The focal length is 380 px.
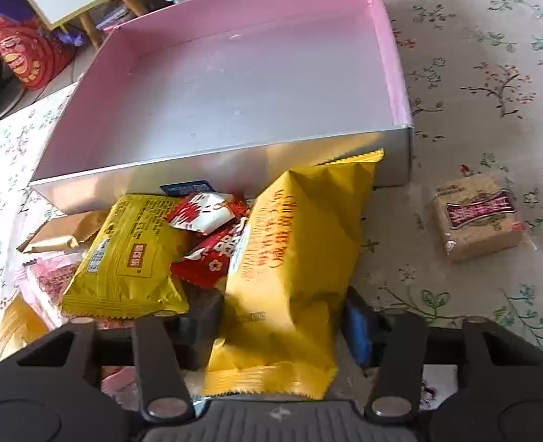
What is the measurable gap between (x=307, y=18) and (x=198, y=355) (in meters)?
0.300

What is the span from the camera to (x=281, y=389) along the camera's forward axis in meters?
0.114

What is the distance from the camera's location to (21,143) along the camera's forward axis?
36.8 centimetres

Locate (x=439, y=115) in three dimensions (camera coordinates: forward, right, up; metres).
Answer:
(0.214, 0.105, 0.066)

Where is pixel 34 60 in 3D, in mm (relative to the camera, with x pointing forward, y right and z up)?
(1073, -850, 562)

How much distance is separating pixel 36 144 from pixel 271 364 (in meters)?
0.369

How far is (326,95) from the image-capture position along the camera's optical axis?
0.817ft

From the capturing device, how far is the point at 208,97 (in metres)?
0.284

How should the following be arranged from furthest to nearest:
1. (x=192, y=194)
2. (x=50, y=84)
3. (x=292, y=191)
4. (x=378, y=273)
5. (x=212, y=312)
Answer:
(x=50, y=84)
(x=192, y=194)
(x=378, y=273)
(x=292, y=191)
(x=212, y=312)

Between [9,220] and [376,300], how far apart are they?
0.334 m

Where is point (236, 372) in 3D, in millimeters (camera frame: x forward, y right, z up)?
(120, -12, -51)

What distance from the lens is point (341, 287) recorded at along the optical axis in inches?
5.31

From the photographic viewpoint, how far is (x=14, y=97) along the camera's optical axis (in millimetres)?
1212

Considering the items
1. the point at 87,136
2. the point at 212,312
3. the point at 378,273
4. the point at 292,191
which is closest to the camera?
the point at 212,312

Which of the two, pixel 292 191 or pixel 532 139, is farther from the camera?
pixel 532 139

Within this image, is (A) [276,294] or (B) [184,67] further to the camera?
(B) [184,67]

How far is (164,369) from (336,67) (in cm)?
24.8

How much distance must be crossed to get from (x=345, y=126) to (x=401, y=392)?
0.634 feet

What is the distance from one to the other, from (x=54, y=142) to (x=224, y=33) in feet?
0.602

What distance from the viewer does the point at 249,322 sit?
120 millimetres

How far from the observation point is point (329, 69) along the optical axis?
0.261 metres

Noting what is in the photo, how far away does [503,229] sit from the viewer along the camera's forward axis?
0.490 feet

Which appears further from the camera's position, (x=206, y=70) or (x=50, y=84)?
(x=50, y=84)
